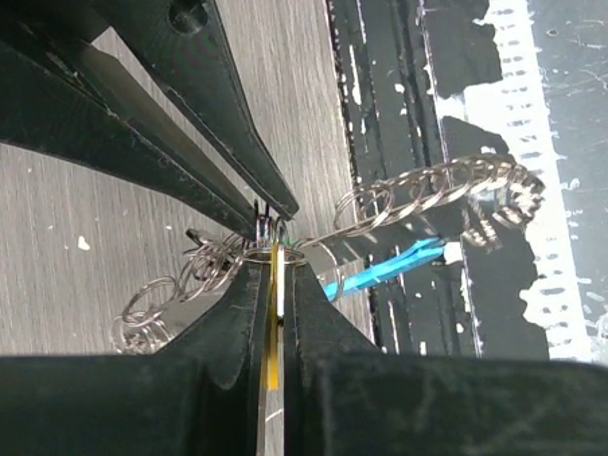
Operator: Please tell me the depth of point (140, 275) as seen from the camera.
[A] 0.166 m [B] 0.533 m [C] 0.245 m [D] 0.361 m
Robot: [D] 0.361 m
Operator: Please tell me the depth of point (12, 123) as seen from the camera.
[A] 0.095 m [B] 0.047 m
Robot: [A] 0.095 m
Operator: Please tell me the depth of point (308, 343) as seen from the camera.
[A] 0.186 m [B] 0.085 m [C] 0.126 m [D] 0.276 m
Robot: [B] 0.085 m
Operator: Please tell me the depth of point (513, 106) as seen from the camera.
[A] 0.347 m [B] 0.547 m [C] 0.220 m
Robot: [A] 0.347 m
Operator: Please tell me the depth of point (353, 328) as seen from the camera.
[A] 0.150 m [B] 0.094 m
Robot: [B] 0.094 m
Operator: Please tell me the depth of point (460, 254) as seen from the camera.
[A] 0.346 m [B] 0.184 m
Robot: [A] 0.346 m
